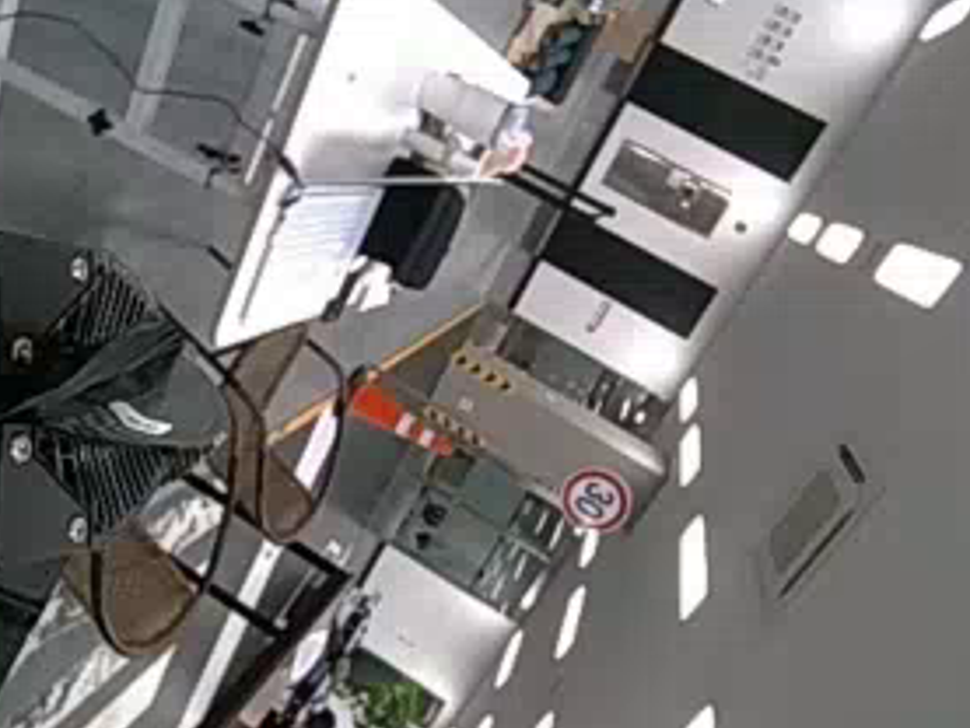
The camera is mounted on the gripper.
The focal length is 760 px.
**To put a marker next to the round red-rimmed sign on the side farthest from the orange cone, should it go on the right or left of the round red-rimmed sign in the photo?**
Right

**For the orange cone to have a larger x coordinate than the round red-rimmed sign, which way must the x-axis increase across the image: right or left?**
Left

